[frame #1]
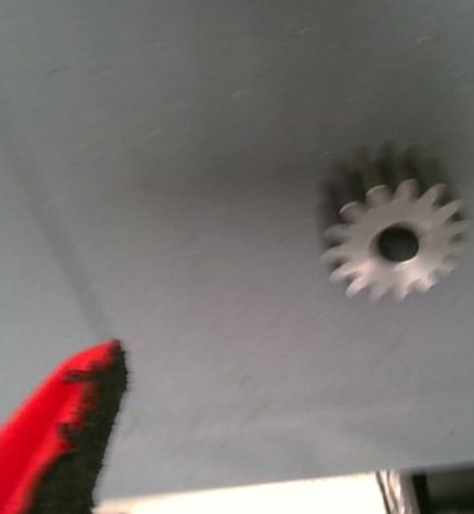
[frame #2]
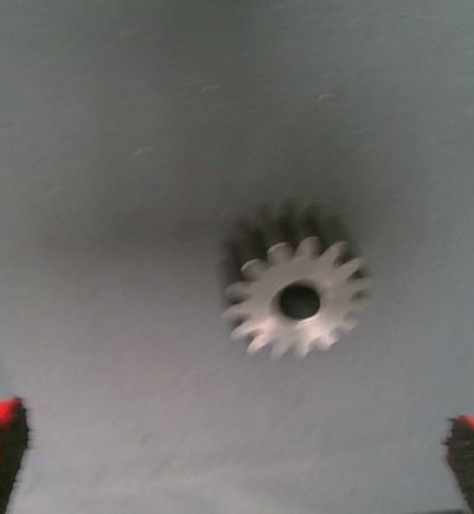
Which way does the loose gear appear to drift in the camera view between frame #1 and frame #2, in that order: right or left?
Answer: left
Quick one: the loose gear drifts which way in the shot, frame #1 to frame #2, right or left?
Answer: left
